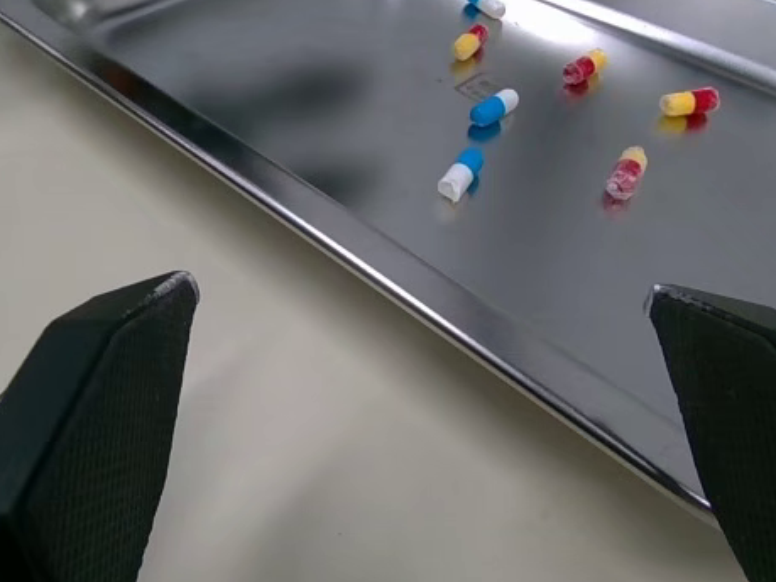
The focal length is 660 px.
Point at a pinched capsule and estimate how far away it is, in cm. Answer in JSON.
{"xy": [702, 100], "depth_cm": 21.9}
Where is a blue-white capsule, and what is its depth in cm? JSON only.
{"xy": [496, 107], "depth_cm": 20.9}
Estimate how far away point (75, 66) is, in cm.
18.6
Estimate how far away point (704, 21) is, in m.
0.249
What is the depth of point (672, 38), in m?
0.255
